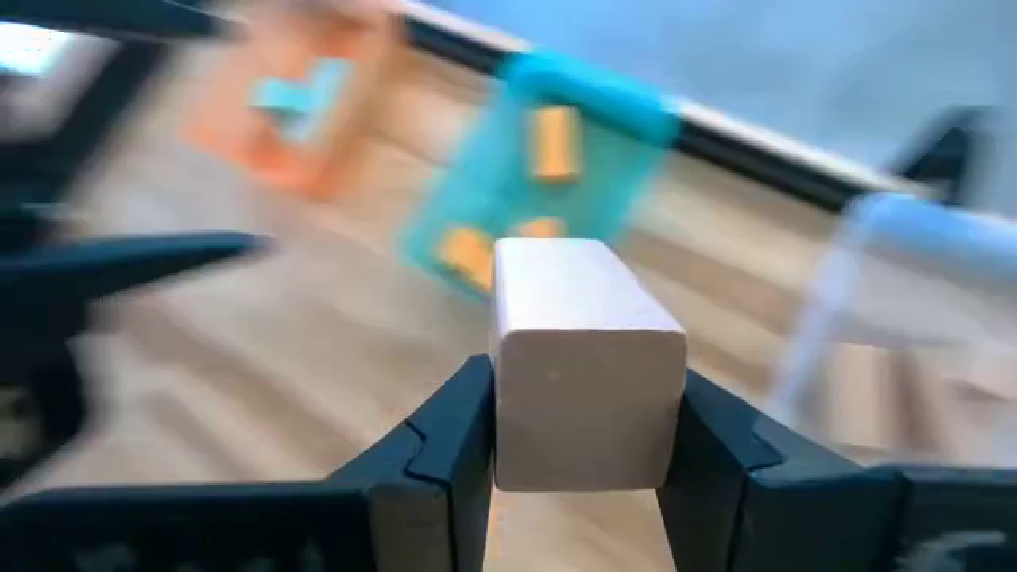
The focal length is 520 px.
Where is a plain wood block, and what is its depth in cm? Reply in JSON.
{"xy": [591, 355], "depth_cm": 8.2}
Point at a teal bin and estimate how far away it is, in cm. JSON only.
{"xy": [488, 197], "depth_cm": 43.3}
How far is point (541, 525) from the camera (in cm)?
36.2
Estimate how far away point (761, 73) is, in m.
1.421
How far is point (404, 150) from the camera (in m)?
0.467
